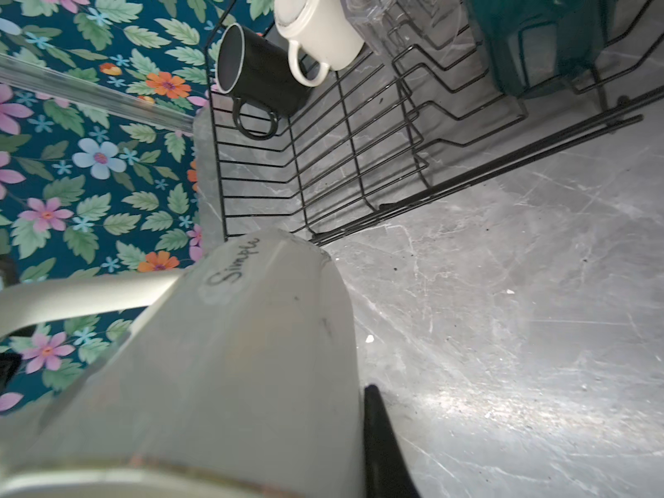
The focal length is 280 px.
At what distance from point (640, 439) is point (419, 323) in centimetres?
18.2

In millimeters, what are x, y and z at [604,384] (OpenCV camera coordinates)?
(213, 100, 207)

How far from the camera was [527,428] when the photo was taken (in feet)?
0.80

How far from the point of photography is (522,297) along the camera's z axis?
0.24 meters

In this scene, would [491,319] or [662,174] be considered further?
[491,319]

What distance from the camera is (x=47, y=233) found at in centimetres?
59.3

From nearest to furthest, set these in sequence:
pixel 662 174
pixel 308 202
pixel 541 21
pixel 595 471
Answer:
pixel 541 21, pixel 662 174, pixel 595 471, pixel 308 202

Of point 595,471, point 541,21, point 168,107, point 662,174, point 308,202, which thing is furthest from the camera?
point 168,107

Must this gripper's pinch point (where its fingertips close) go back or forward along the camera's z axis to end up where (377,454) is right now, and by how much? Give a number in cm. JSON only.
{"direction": "back", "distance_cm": 3.1}

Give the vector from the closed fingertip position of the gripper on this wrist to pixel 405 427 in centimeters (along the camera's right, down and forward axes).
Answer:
(8.3, 14.8, 23.3)

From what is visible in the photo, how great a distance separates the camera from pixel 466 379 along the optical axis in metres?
0.28

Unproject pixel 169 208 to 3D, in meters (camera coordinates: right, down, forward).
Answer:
(-0.420, -0.101, 0.757)

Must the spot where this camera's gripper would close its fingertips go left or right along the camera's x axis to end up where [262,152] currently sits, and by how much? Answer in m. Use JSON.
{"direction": "left", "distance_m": 0.132}

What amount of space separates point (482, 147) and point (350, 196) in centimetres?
17.0

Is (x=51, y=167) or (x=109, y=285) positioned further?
(x=51, y=167)

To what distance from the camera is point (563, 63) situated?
0.17 m

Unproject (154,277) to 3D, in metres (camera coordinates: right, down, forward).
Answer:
(-0.070, 0.010, 0.117)

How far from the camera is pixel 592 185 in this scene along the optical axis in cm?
20.9

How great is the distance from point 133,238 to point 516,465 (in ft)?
2.63

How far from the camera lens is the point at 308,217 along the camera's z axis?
439 mm

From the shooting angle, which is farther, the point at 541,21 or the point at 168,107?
the point at 168,107

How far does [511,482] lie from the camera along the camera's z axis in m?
0.25

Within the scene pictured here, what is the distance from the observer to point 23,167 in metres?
0.58

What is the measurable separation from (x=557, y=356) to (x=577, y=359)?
13 millimetres

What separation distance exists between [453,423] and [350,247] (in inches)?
8.74

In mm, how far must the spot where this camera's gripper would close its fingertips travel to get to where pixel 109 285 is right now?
92

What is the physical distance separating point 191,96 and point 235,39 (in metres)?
0.44
